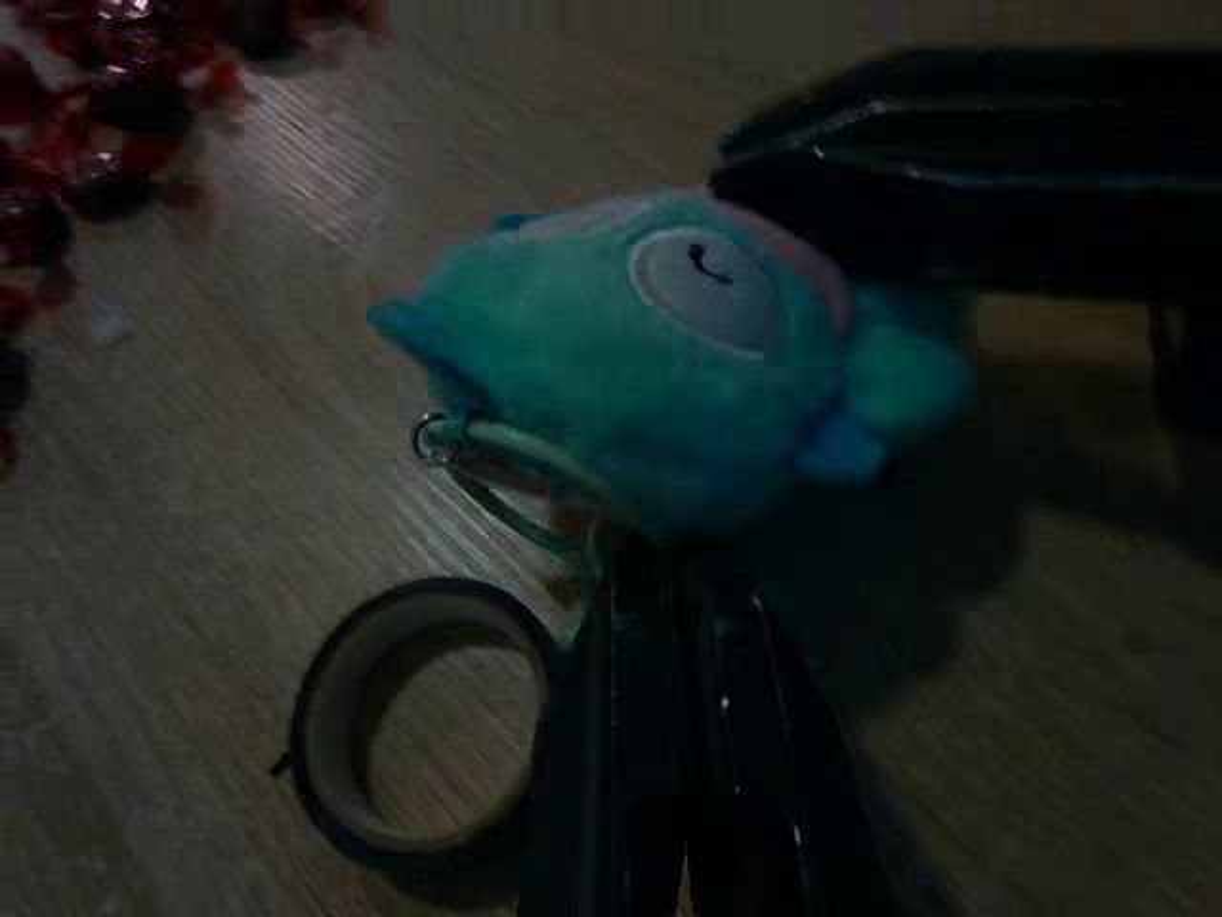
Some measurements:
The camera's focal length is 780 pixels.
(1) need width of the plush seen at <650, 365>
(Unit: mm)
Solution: 68
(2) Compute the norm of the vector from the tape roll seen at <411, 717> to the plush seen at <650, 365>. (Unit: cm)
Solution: 7.6
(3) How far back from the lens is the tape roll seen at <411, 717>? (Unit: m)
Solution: 0.131
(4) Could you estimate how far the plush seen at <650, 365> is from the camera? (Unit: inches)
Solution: 3.8
